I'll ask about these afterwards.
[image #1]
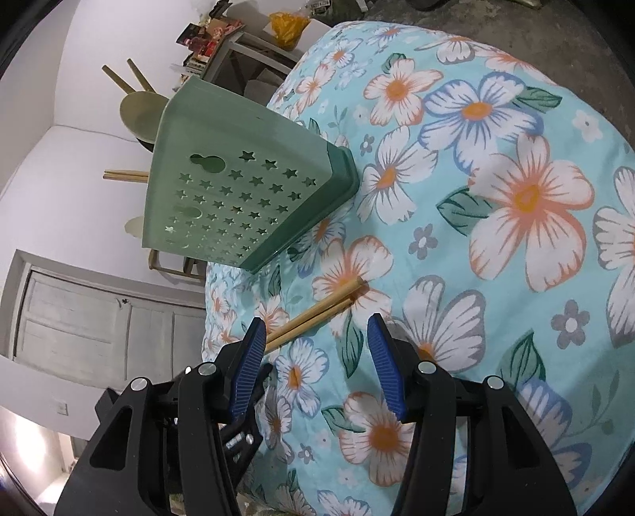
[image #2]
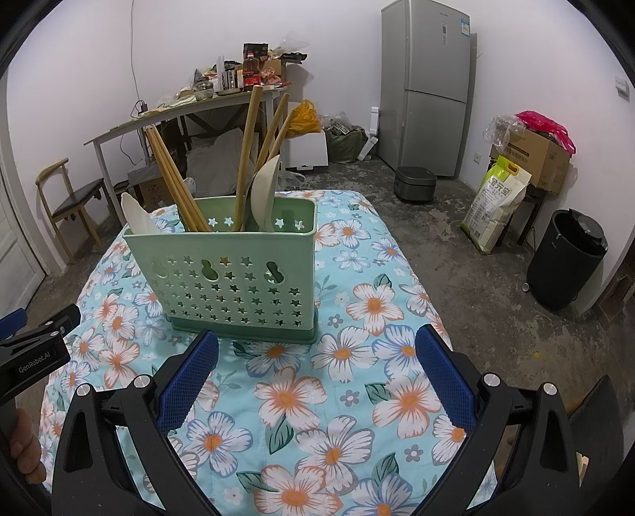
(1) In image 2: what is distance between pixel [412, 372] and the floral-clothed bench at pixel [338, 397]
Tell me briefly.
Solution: 8.2 cm or so.
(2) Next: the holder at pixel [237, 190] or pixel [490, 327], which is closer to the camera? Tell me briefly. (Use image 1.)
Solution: Should be pixel [490, 327].
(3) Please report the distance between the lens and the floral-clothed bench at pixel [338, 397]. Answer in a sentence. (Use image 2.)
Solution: I'd say 21.0 cm.
